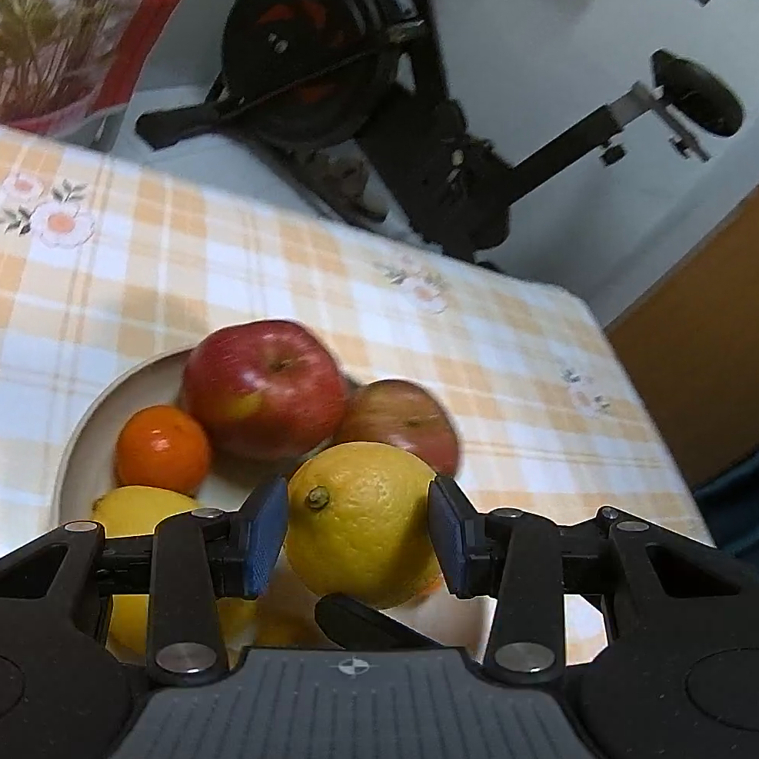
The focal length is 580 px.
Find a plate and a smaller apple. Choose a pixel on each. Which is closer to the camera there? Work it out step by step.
Plate: at (91, 432), depth ~ 20.5 cm
Smaller apple: at (406, 424), depth ~ 24.9 cm
Comparison: 20.5 < 24.9
Closer: plate
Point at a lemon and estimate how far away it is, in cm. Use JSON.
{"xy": [360, 524], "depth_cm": 15.1}
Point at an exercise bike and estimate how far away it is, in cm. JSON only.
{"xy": [367, 63], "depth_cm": 111.8}
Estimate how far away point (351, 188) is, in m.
1.422
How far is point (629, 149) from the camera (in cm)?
117.4
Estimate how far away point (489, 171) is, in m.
1.114
